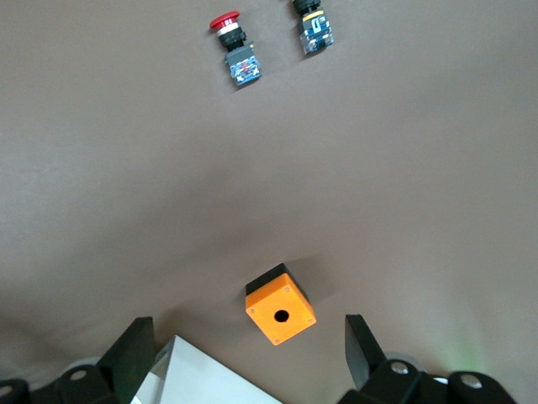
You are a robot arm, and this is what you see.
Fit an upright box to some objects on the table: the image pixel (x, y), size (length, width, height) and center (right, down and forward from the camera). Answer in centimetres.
- orange box: [274, 301]; [8.3, 8.0, 6.1]; [1.6, 14.6, 48.5] cm

